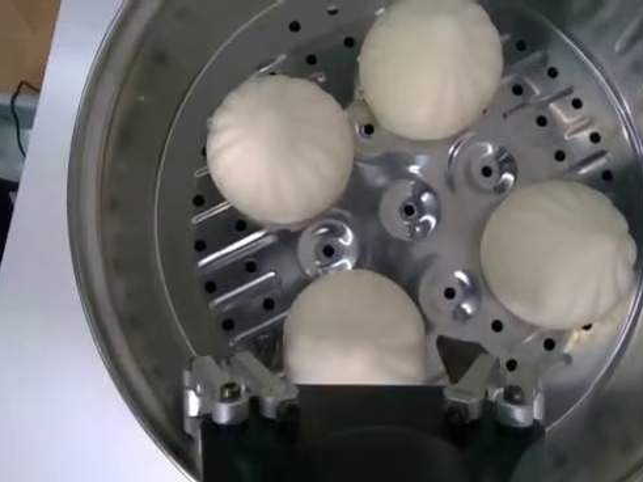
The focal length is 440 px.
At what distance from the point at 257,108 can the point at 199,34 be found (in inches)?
2.15

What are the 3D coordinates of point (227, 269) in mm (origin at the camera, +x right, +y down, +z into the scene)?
(-51, 15, 240)

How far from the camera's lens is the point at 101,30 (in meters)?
0.412

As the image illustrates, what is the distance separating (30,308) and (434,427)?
0.373m

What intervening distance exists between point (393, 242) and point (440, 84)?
8.6 cm

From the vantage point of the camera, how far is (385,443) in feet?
0.445

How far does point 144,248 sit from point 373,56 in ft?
0.491

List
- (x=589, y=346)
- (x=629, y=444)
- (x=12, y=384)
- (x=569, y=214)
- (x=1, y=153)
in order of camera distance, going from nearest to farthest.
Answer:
(x=629, y=444)
(x=569, y=214)
(x=589, y=346)
(x=12, y=384)
(x=1, y=153)

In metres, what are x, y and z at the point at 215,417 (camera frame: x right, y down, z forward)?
(-0.036, 0.060, 0.148)

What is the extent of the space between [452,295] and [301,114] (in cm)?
12.6

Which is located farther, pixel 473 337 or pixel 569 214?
pixel 473 337

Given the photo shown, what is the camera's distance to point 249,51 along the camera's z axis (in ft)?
0.819

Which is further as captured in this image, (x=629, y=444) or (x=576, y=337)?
(x=576, y=337)

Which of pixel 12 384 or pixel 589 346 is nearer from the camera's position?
pixel 589 346

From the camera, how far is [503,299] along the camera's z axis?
223 mm

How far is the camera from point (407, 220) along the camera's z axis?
243 millimetres

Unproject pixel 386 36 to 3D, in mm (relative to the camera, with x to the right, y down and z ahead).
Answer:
(32, -101, 214)

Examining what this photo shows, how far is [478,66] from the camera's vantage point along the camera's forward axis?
0.209m

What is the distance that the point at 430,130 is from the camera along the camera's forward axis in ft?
0.740

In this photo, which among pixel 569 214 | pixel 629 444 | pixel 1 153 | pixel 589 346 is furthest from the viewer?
pixel 1 153

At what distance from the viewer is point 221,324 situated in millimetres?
237

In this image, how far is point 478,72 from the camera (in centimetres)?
21.0

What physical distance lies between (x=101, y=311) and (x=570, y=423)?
228 millimetres
